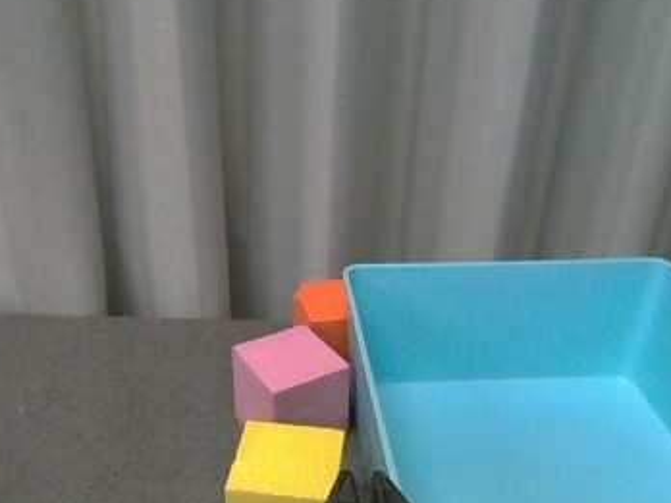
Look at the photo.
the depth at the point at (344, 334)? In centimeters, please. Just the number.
56
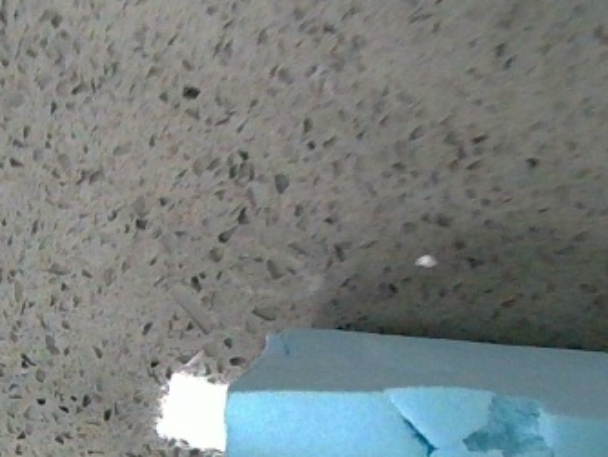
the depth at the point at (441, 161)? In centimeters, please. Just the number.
13
